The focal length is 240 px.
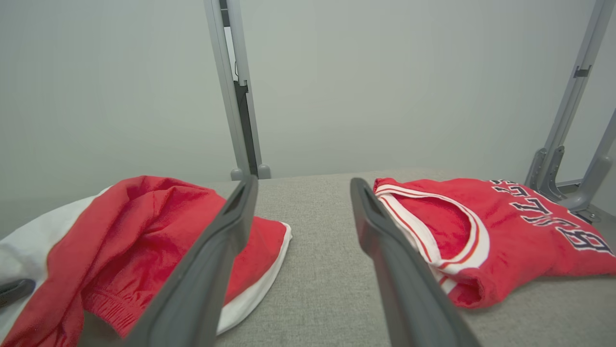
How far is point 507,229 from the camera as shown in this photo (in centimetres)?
23.6

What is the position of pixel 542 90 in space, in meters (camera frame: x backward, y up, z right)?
(-0.718, 0.324, 0.767)

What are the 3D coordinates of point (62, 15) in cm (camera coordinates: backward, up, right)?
(-54.5, 44.0, -61.5)

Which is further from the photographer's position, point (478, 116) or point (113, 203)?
point (478, 116)

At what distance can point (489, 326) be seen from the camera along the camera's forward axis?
17.9cm

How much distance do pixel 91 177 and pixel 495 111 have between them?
1.356 metres

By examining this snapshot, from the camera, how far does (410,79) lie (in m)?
0.686

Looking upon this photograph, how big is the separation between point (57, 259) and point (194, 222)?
0.094m

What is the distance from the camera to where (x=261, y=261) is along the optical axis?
0.203 metres

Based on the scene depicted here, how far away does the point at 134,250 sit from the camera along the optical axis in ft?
0.647

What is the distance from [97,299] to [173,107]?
64.3 centimetres

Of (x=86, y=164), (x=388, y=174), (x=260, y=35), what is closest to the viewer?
(x=388, y=174)

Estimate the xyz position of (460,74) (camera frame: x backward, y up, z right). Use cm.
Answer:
(-68.5, 34.8, 46.2)

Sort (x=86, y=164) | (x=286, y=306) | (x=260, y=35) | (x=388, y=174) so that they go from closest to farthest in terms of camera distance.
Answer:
(x=286, y=306)
(x=388, y=174)
(x=260, y=35)
(x=86, y=164)

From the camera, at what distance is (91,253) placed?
17.2cm

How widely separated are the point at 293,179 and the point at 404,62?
0.520 metres

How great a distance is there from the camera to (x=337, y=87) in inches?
26.94

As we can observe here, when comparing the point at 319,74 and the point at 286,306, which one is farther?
the point at 319,74

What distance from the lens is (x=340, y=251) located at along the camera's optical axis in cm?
25.1

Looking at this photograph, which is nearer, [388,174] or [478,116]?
[388,174]

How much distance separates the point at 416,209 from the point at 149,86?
747 millimetres

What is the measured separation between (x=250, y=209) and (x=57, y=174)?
1033mm

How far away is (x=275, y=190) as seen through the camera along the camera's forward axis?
385mm
